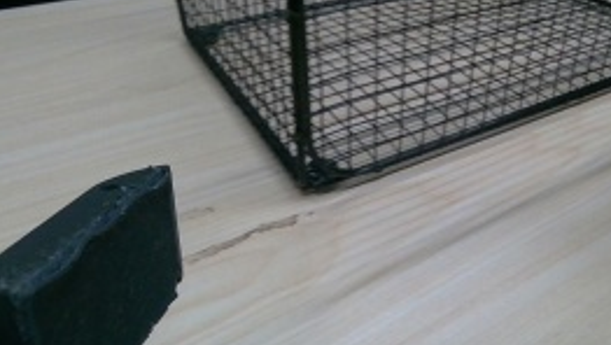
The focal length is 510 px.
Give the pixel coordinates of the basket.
column 446, row 33
